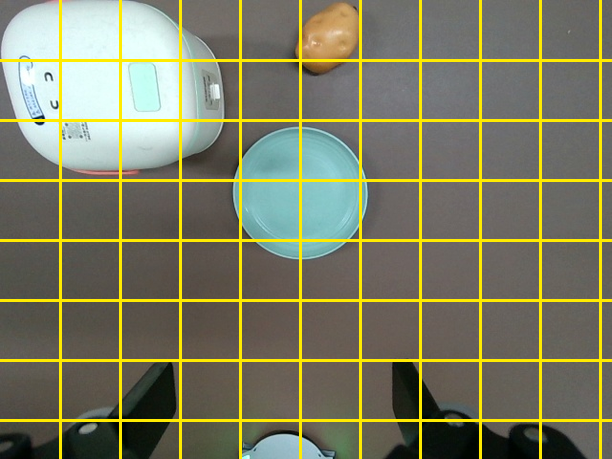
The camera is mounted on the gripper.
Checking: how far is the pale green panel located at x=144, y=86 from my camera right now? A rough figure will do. 35 cm.
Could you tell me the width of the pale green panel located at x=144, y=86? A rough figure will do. 3 cm.
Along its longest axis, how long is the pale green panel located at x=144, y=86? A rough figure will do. 5 cm.
